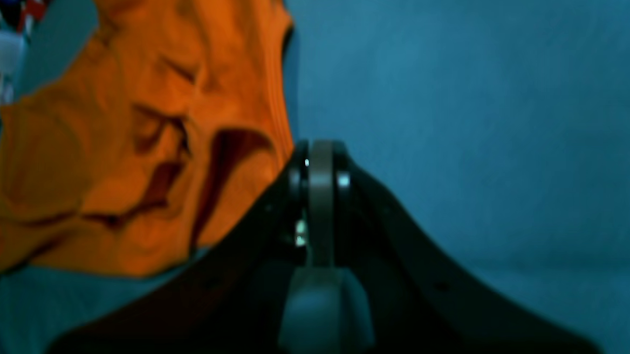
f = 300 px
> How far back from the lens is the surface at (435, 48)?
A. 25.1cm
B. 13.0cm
B
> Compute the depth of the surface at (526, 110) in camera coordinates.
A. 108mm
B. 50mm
A
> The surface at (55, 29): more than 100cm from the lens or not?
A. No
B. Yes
A
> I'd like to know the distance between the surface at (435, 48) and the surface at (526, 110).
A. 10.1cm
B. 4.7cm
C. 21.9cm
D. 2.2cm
B
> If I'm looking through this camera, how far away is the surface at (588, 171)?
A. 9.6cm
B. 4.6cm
A
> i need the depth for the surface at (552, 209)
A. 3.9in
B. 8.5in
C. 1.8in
A
